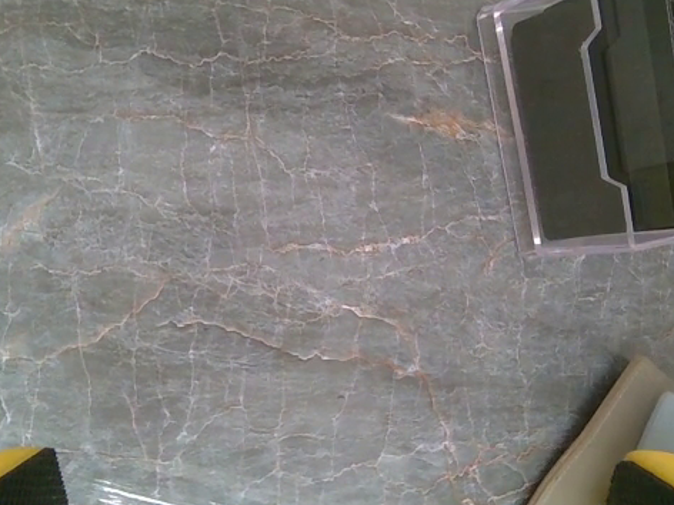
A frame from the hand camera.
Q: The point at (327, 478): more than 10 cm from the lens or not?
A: Yes.
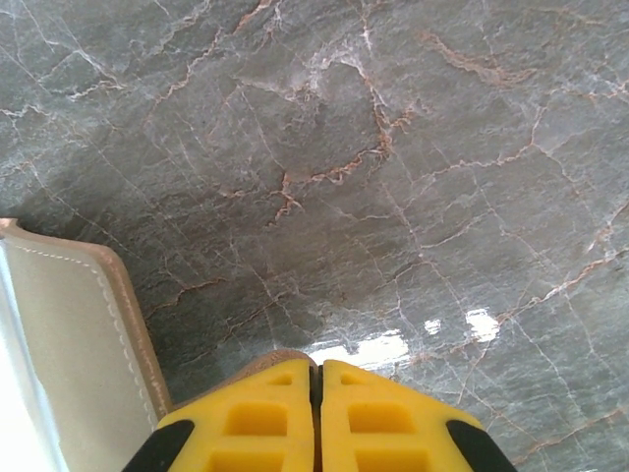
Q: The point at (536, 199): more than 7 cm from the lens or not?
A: Yes.
